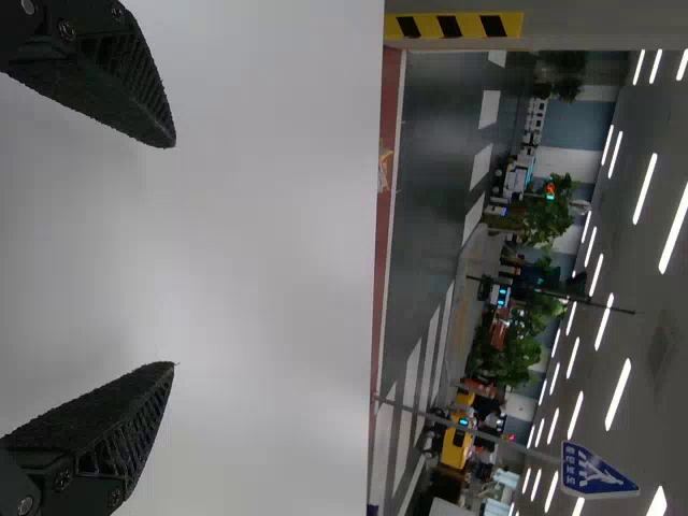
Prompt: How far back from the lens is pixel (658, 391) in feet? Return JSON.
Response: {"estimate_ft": 15.3}

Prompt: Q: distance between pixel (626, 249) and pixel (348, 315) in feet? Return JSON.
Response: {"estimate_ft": 25.9}

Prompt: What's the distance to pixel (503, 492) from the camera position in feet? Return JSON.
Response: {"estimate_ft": 27.4}

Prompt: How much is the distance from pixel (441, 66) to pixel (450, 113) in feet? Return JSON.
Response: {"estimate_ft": 2.3}

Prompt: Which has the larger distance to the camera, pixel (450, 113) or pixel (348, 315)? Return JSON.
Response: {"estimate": "pixel (450, 113)"}

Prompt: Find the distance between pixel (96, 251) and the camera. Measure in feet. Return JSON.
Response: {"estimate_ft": 0.7}

